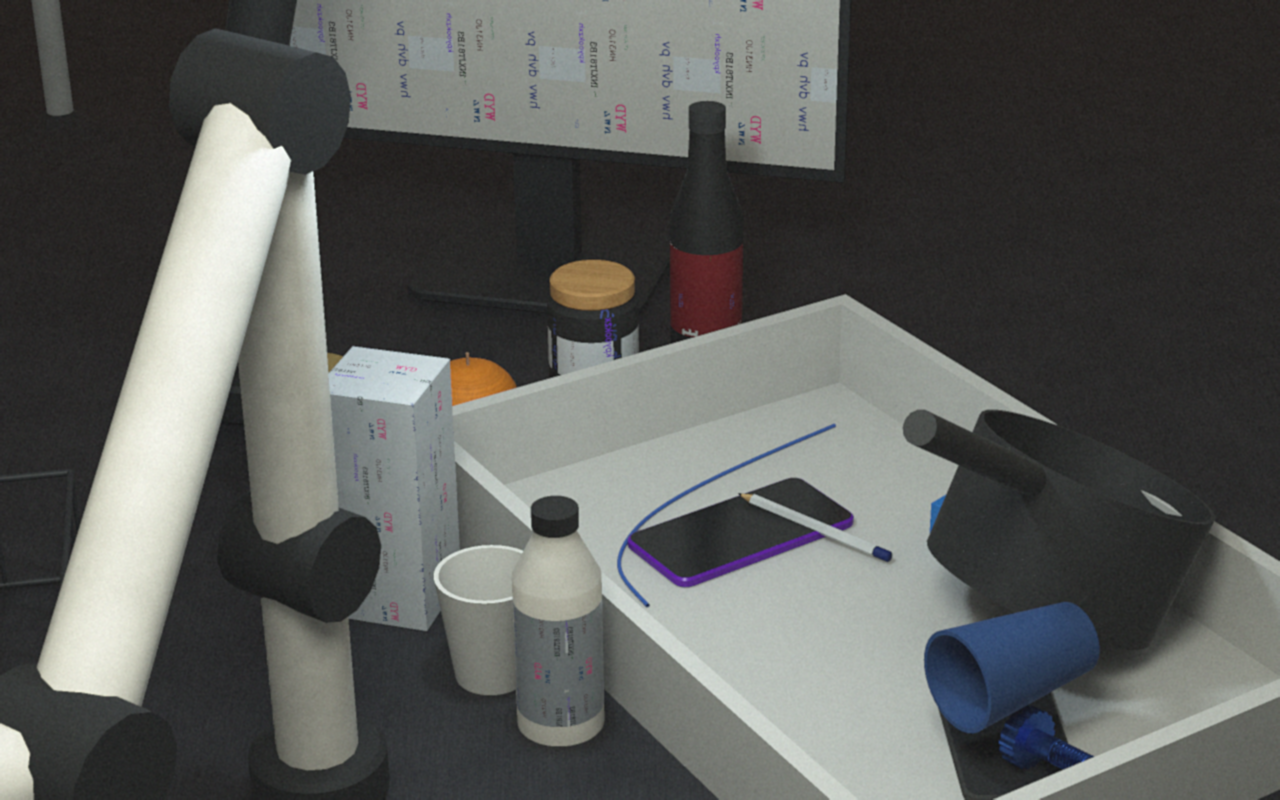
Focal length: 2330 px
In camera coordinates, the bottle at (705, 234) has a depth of 188 centimetres.
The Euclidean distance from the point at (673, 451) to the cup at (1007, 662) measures 48 centimetres.
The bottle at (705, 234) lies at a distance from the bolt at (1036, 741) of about 59 centimetres.
